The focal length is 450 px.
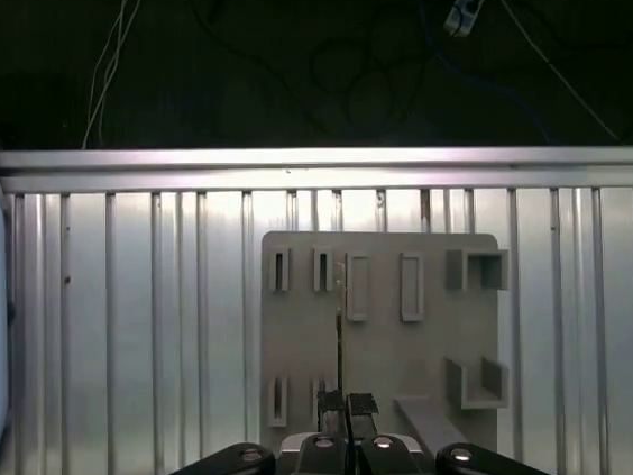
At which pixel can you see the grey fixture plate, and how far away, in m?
(383,340), 0.385 m

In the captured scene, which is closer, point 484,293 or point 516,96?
point 484,293

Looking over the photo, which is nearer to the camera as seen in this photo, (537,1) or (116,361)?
(116,361)

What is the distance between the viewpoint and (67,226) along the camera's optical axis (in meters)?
0.390

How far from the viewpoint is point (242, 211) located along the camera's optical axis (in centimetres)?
39.5

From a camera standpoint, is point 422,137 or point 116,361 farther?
point 422,137

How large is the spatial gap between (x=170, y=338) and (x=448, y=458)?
0.326 metres

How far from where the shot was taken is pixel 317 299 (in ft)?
1.261

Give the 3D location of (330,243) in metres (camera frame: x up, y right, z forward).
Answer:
(-0.005, 0.012, 0.387)

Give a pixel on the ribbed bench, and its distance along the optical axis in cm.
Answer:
(128, 325), 38.5 cm

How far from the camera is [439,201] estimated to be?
0.400 meters

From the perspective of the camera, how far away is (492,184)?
402mm

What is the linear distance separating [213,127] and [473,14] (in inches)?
31.19

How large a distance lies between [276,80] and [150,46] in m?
0.363

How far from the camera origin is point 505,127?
4.136ft

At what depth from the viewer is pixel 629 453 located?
0.396m

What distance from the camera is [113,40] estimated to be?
1234 millimetres

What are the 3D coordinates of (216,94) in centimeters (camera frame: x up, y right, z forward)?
(39.4, -27.7, 122.9)

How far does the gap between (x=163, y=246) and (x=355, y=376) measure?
0.663 feet
